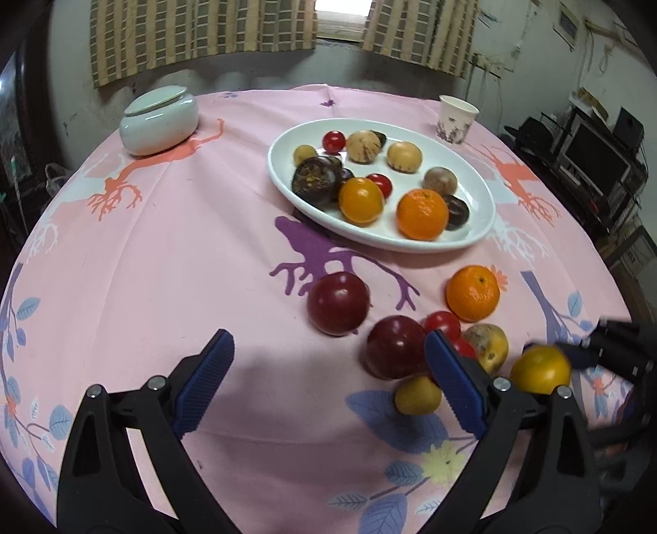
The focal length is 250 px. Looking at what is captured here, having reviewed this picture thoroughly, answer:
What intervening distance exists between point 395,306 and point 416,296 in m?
0.02

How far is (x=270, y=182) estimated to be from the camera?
25.3 centimetres

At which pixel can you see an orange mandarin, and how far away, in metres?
(472, 293), 0.160 metres

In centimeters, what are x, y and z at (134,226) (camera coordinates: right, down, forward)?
(-19.2, -3.4, 19.4)

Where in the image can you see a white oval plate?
[380, 231]

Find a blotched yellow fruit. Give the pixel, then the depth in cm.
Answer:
(490, 343), 12.9 cm

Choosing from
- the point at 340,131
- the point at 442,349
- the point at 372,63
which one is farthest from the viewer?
the point at 372,63

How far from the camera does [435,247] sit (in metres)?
0.17

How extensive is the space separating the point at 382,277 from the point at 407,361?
73mm

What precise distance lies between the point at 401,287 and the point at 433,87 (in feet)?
3.68

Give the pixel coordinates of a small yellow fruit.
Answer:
(418, 395)

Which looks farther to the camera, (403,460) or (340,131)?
(340,131)

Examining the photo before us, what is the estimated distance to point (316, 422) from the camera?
125 mm

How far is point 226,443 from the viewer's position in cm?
10.8

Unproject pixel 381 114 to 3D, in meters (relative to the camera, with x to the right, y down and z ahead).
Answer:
(0.099, -0.275, 0.412)

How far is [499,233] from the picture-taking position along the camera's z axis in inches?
9.75

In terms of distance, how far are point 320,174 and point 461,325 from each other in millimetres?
164

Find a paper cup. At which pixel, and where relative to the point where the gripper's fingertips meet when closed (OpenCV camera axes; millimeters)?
[456,118], offset (212, -270, 200)

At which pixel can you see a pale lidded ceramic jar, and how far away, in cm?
(158,121), 25.3 cm

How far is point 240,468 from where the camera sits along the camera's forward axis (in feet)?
0.33

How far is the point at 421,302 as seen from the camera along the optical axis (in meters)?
0.18

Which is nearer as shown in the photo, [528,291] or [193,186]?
[528,291]

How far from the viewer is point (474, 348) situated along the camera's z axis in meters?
0.13
